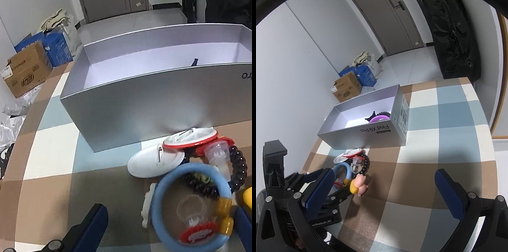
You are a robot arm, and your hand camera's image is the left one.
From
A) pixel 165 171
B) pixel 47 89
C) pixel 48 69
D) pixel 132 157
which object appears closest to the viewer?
pixel 165 171

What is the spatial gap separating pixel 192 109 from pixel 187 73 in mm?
33

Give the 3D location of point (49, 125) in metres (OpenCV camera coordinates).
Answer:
(-0.092, -0.004, 0.205)

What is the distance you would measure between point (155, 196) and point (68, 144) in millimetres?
108

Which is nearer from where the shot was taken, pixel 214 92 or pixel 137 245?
pixel 137 245

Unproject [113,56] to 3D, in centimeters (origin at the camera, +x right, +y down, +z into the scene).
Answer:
(-1.7, -7.7, 19.4)

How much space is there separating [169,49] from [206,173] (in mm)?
146

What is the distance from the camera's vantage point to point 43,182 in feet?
0.503

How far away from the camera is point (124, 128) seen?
14.2cm

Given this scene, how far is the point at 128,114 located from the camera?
132 mm

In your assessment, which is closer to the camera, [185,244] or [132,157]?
[185,244]

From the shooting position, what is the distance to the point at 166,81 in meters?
0.113

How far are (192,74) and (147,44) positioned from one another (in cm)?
9.6

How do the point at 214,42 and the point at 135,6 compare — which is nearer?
the point at 214,42

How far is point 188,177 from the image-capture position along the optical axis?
0.116 meters

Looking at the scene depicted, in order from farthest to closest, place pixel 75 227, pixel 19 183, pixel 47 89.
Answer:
pixel 47 89, pixel 19 183, pixel 75 227

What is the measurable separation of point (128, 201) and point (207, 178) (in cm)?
5.8

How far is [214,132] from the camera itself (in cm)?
11.6

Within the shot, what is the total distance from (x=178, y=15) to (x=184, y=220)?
2140 millimetres

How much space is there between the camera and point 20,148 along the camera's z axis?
196mm

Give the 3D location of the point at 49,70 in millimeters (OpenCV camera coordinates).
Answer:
(-467, -340, 998)

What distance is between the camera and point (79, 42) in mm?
1516

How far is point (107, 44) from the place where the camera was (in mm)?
183
